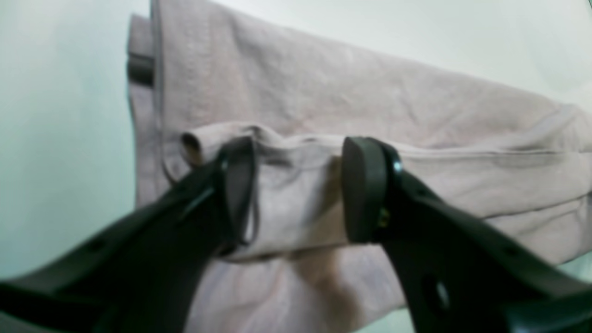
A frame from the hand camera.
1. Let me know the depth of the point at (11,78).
3.6 in
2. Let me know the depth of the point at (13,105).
3.6 in
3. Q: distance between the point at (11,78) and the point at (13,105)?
0.4 in
